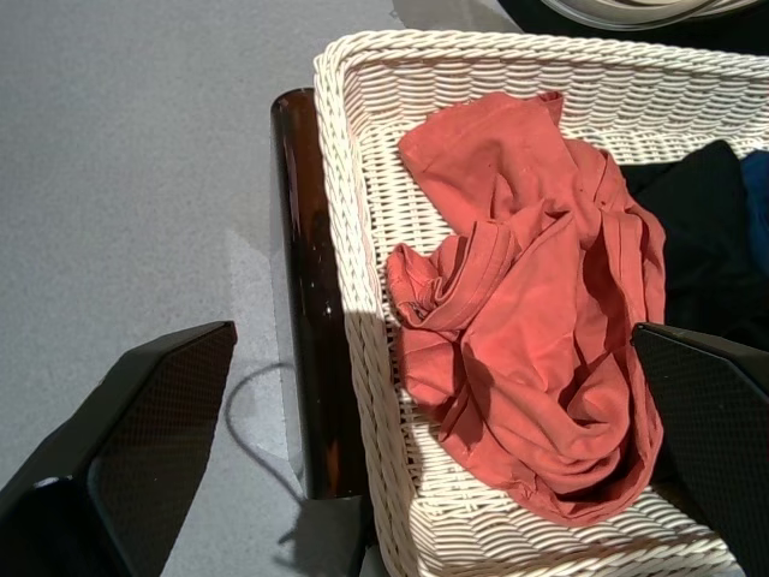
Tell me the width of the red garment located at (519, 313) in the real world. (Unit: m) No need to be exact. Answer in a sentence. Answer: The estimated width of the red garment located at (519, 313) is 0.15 m.
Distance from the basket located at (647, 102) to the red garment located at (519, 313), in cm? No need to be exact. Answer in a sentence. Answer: The vector from the red garment located at (519, 313) to the basket located at (647, 102) has a length of 22 cm.
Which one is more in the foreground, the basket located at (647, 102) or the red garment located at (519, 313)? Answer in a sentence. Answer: Between the red garment located at (519, 313) and the basket located at (647, 102), the nearer to the camera turns out to be the red garment.
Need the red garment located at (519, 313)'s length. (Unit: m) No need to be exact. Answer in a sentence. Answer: The length of the red garment located at (519, 313) is about 0.25 m.
